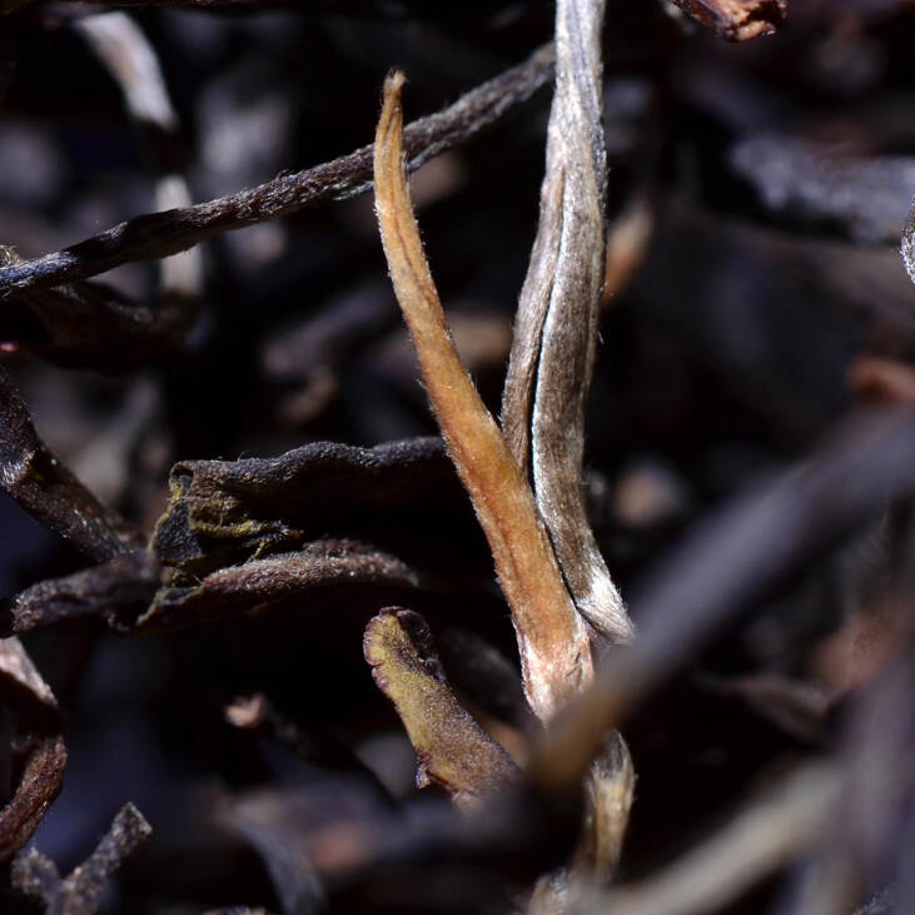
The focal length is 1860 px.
### How long is the brown leaf stem at (480, 443) from one end to the other in centimetres? Use a full sentence.
The estimated length of the brown leaf stem at (480, 443) is 1.5cm.

